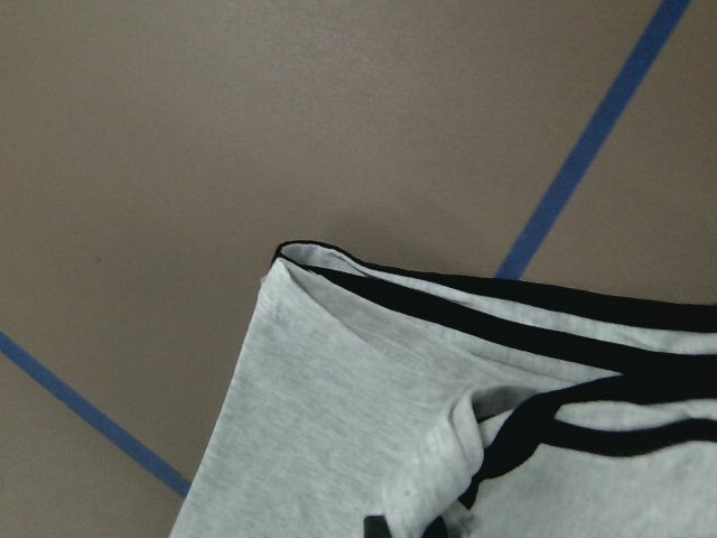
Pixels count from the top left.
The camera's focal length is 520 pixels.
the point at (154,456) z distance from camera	0.27 meters
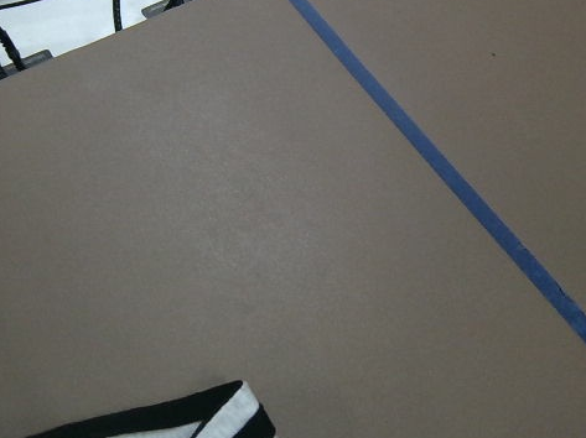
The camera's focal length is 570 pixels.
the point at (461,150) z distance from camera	0.31 meters
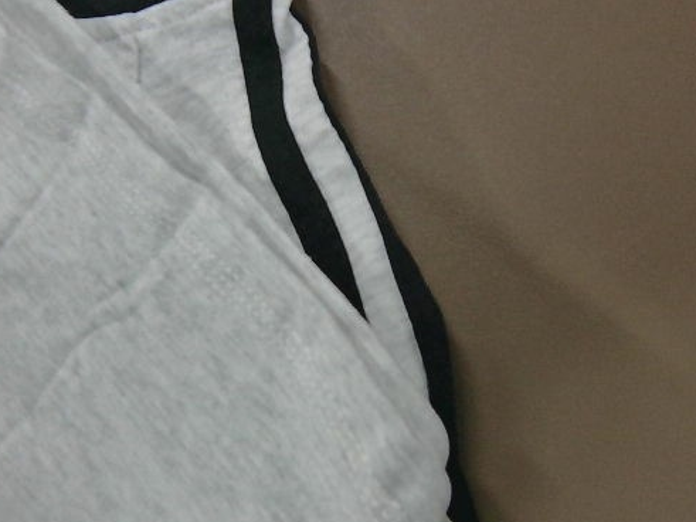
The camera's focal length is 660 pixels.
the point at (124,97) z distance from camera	0.19 meters
